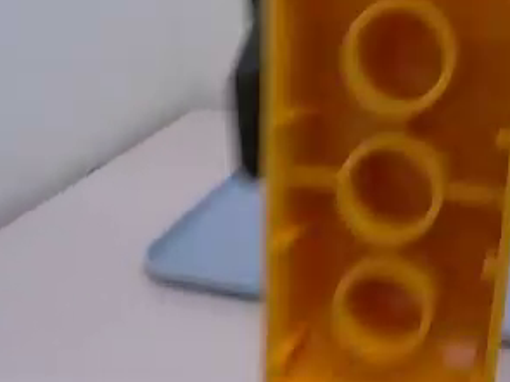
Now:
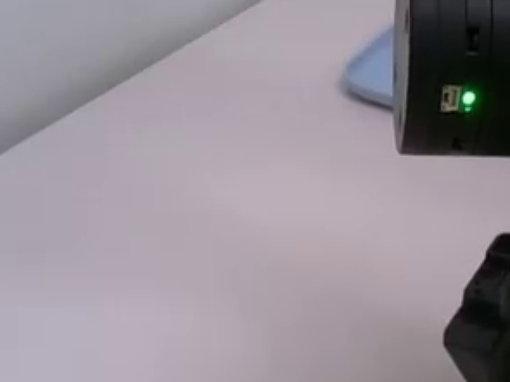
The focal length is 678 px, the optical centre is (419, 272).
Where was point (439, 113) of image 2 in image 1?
moved
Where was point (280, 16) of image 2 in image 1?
[86, 203]
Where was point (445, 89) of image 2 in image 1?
moved
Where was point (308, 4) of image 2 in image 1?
[118, 186]
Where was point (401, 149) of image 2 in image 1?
moved
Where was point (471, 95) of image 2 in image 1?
moved
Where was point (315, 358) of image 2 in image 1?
out of view
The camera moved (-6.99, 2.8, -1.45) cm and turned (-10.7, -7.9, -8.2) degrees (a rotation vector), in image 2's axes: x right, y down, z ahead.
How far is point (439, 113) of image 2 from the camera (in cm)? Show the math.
Match in image 1: it moved, so can't triangulate
Depth: about 16.7 cm
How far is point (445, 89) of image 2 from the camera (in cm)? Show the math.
Match in image 1: it moved, so can't triangulate
Depth: about 16.3 cm
